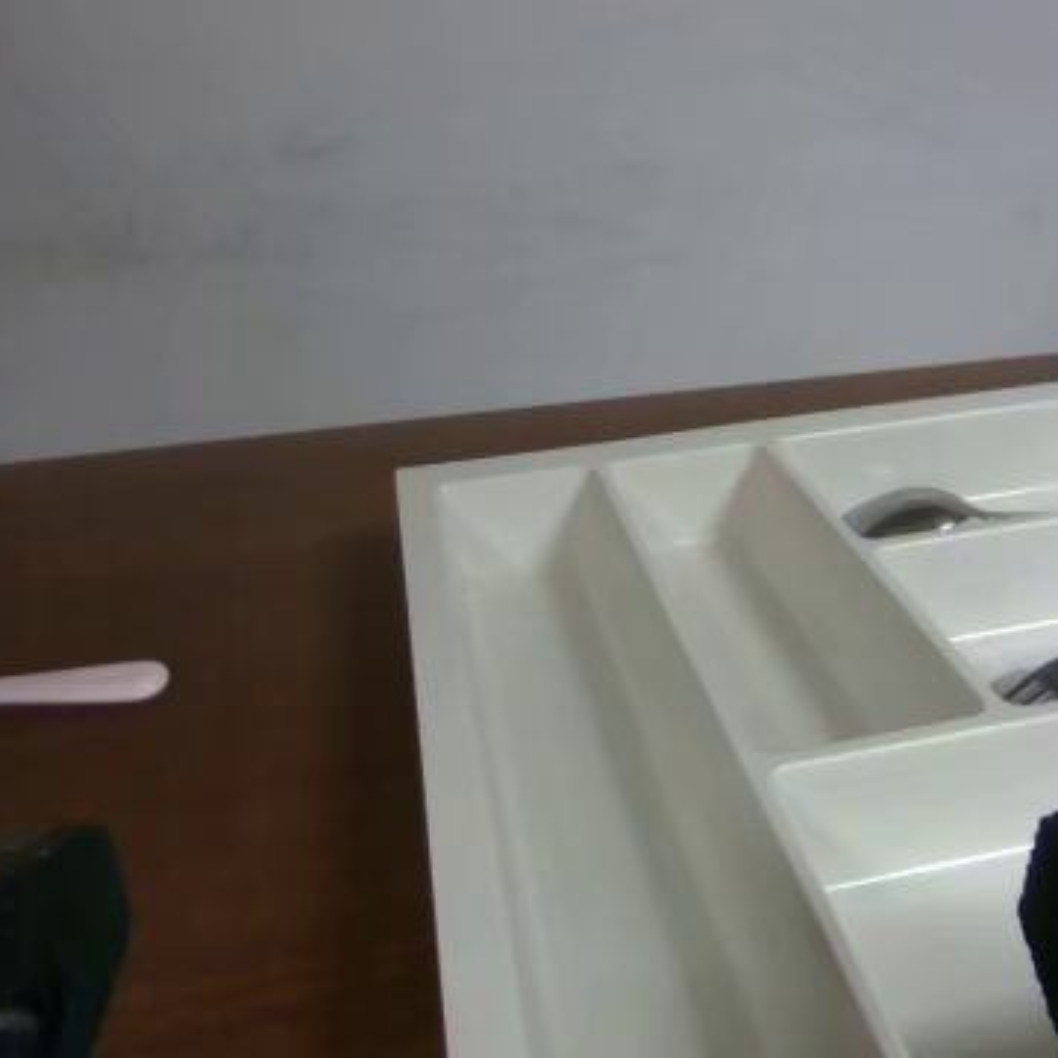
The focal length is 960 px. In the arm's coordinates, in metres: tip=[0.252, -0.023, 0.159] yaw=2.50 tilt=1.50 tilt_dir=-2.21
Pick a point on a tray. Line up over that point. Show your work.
Tray: pixel (739, 774)
Where the gripper would land: below the image
Gap right in the image ~ 0.041 m
Gap up in the image ~ 0.136 m
Image right, in the arm's axes = (cos(yaw), sin(yaw)) = (cos(2.50), sin(2.50)) = (-0.801, 0.598)
Image up, in the arm's axes = (-sin(yaw), cos(yaw)) = (-0.598, -0.801)
Move = gap right * image right + gap up * image up = 0.041 * (-0.801, 0.598) + 0.136 * (-0.598, -0.801) = (-0.114, -0.084) m
Goal = tip + move = (0.252, -0.023) + (-0.114, -0.084) = (0.138, -0.107) m
Distance to move = sqrt((-0.114)**2 + (-0.084)**2) = 0.142 m
Lined up before the move (within 0.02 m)? 0.142 >= 0.02, so no
